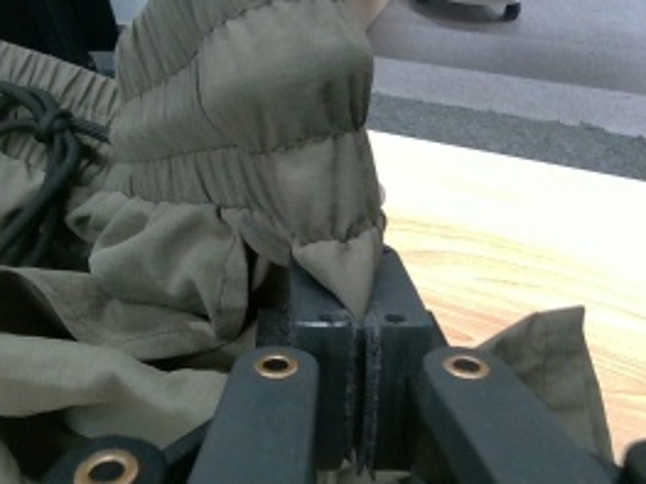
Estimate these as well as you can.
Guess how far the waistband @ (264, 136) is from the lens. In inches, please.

Along the camera's viewing axis, the waistband @ (264, 136) is 3.4 in out.

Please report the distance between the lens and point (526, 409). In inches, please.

From the viewpoint of this photo, point (526, 409) is 2.5 in away.

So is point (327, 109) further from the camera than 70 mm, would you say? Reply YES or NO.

YES

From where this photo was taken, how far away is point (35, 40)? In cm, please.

The z-distance from the camera to point (35, 40) is 158.1 cm.

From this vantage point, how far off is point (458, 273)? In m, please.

From where the picture was taken, point (458, 273) is about 0.365 m away.

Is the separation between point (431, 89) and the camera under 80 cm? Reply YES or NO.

NO

